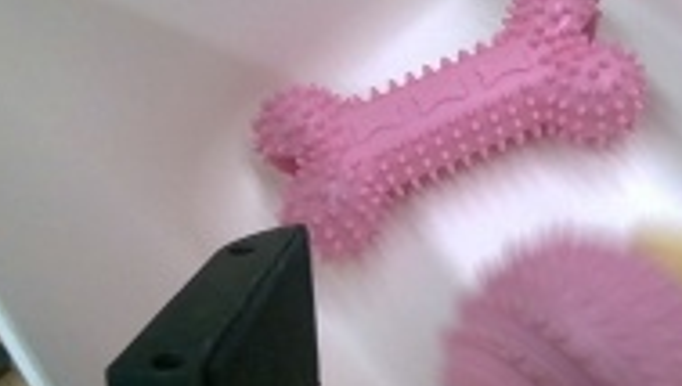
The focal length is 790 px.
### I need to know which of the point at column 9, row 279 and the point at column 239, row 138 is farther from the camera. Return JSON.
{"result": "point at column 239, row 138"}

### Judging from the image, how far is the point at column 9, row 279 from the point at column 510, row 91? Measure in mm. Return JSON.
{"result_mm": 152}

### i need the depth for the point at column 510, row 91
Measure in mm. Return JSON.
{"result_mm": 227}

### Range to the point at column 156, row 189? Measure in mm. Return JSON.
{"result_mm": 232}

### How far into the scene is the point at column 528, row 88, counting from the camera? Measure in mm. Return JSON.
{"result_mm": 227}

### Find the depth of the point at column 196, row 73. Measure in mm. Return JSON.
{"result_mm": 243}

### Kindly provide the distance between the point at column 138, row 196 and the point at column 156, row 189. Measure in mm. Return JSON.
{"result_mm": 14}

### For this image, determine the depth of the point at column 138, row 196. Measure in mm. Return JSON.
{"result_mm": 218}

